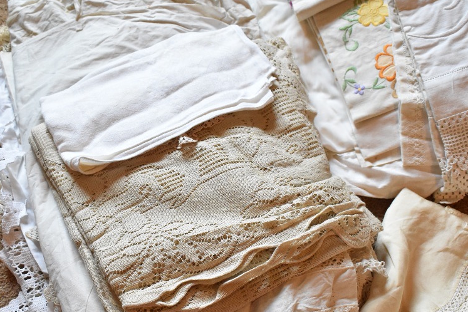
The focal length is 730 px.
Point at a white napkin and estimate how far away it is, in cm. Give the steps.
Pixel: (156, 97)
Endpoints: (52, 136), (263, 56)
Size in pixels = √((263 − 52)² + (136 − 56)²) = 226 px
Real size ≈ 25.9 cm
Depth = focal length × real size / size in pixels = 730 × 25.9 / 226 = 83.7 cm
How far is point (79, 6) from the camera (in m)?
0.962
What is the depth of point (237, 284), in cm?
75.4
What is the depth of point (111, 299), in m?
0.769
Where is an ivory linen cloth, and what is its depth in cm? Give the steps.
Pixel: (213, 241)
Endpoints: (83, 256), (341, 181)
Size in pixels = √((341 − 83)² + (256 − 181)²) = 269 px
Real size ≈ 29.0 cm
Depth = focal length × real size / size in pixels = 730 × 29.0 / 269 = 78.7 cm
